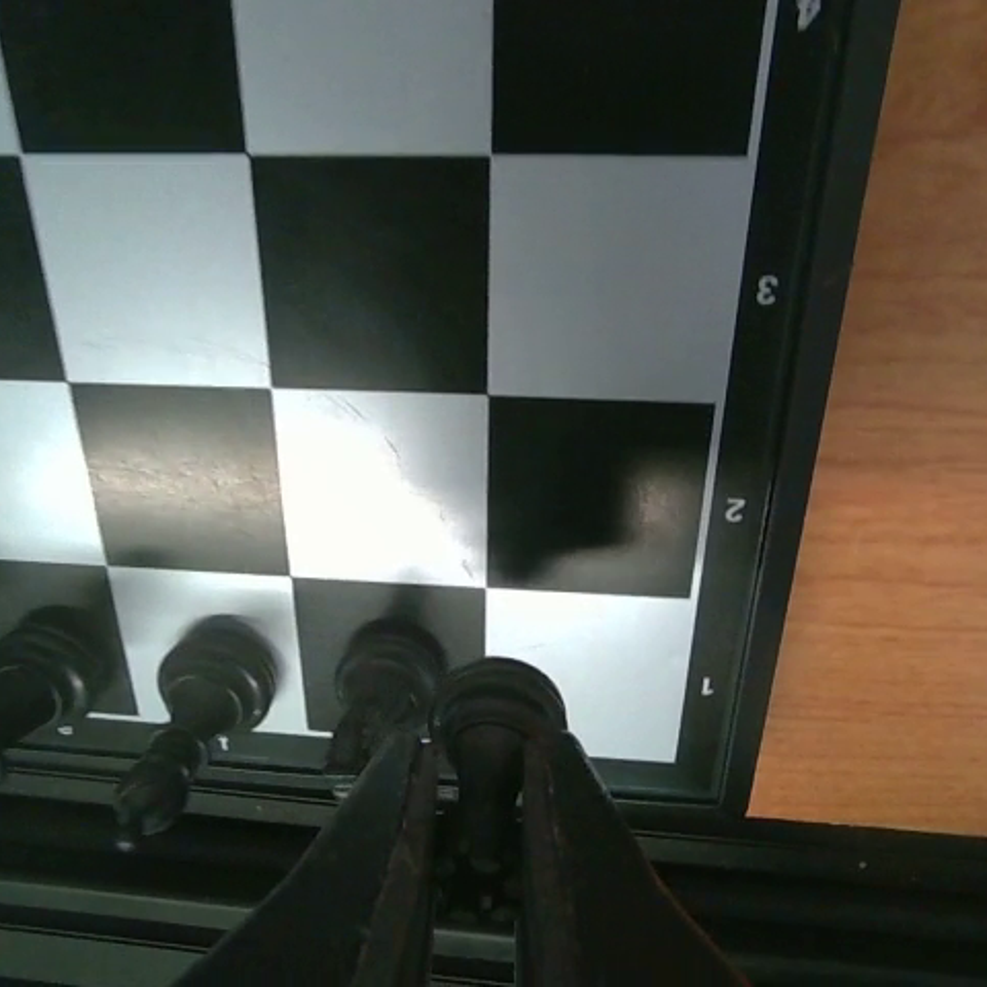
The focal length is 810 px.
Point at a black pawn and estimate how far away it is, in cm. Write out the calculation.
Location: (216, 677)
Opposite edges: (113, 804), (259, 636)
Apparent size = √((259 − 113)² + (804 − 636)²) = 223 px
Real size ≈ 3.4 cm
Depth = focal length × real size / apparent size = 810 × 3.4 / 223 = 12.3 cm
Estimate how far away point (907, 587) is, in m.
0.14
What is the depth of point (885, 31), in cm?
9.2
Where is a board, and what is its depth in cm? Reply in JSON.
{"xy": [307, 319], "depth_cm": 11.2}
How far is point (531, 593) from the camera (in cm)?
12.6
